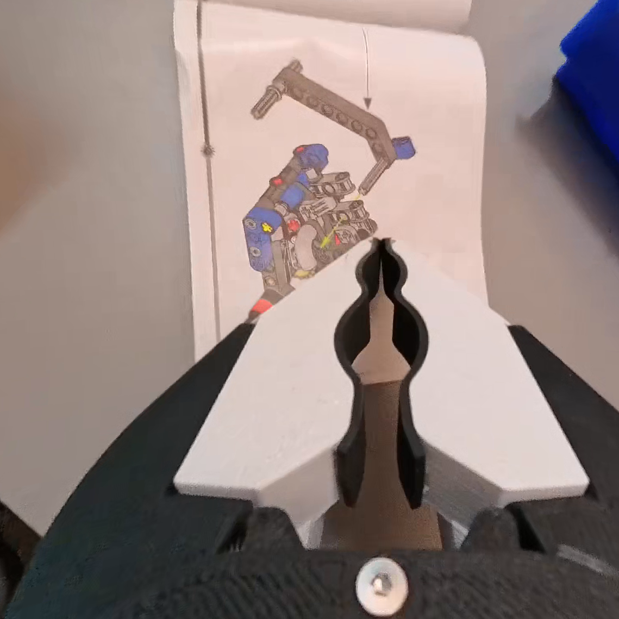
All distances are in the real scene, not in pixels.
The estimated distance from the spot at pixel (371, 358) to the spot at pixel (114, 281) is 3.3 inches.
Along the optical axis, the spot at pixel (507, 142) is offset behind the spot at pixel (270, 396) by 3.2 inches.
The spot at pixel (371, 358) lies at roughly 5.9 inches from the camera.
The distance from the camera to the spot at pixel (61, 53) comes out to 5.7 inches.
From where the picture was taken, the spot at pixel (114, 281) is about 5.7 inches away.
The depth of the spot at pixel (137, 183) is 5.7 inches.
